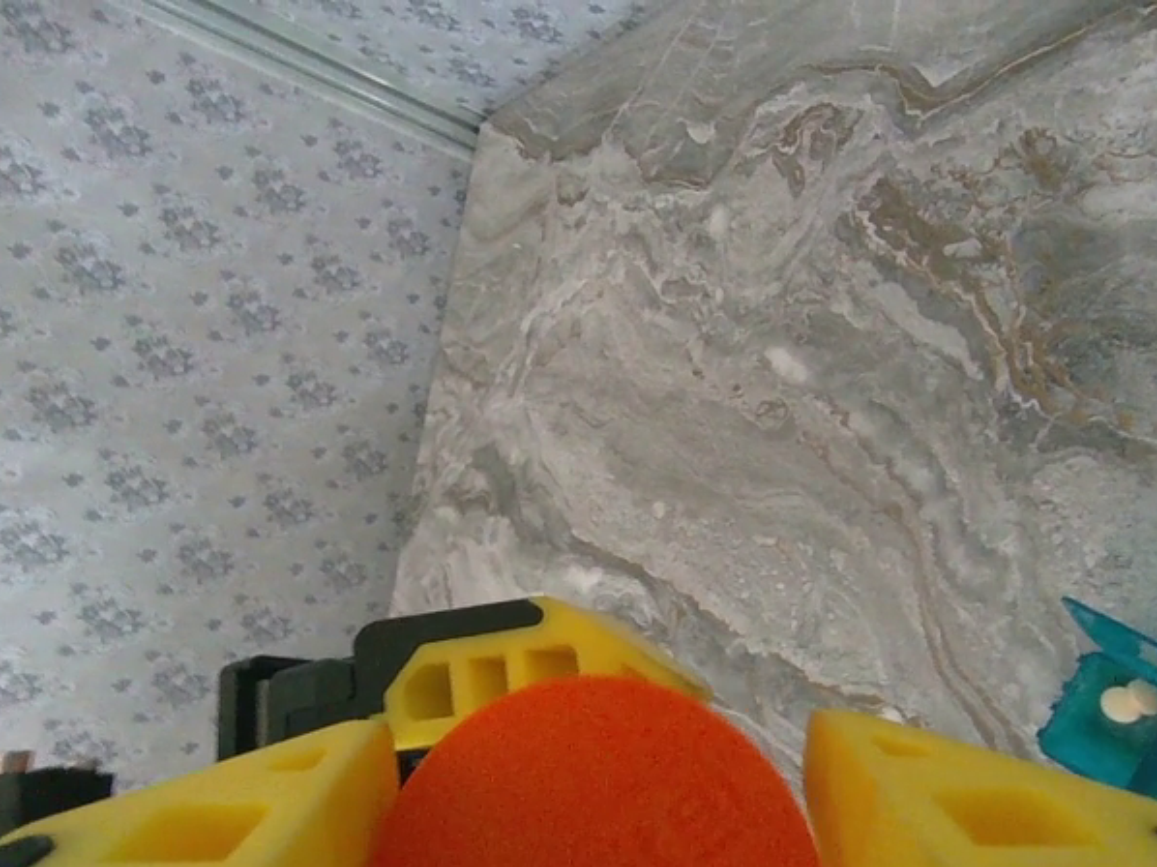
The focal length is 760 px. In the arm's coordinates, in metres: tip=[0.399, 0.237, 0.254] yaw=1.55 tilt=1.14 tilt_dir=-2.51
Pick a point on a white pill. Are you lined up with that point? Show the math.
White pill: pixel (1121, 707)
Where the gripper would land if lowered vertically: (601, 751)
Error right in the image ≈ -0.019 m (measured parallel to the ground, though from here the point appears right of the landing spot)
Error up in the image ≈ 0.011 m
Image right, in the arm's axes = (cos(yaw), sin(yaw)) = (cos(1.55), sin(1.55)) = (0.021, 1.000)
Image up, in the arm's axes = (-sin(yaw), cos(yaw)) = (-1.000, 0.021)
Move = error right × image right + error up × image up = -0.019 × (0.021, 1.000) + 0.011 × (-1.000, 0.021) = (-0.011, -0.019) m
New position = tip + move = (0.399, 0.237) + (-0.011, -0.019) = (0.388, 0.218) m
Distance to move = √((-0.011)² + (-0.019)²) = 0.022 m
Lined up (within 0.02 m)? 0.022 ≥ 0.02, so no
